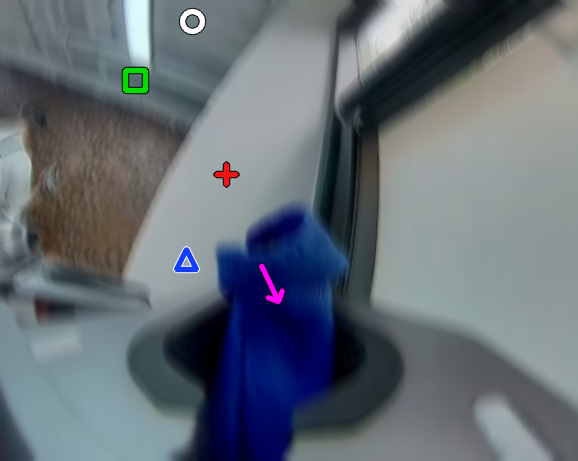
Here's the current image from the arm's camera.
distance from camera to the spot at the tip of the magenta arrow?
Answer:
About 78 mm.
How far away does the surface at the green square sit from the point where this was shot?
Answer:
About 1160 mm.
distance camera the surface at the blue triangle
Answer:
About 280 mm.
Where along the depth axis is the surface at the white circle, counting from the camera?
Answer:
About 836 mm.
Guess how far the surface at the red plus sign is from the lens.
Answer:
About 324 mm.
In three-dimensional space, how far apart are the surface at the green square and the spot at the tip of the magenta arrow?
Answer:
About 2325 mm.
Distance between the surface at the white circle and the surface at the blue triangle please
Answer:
About 1812 mm.
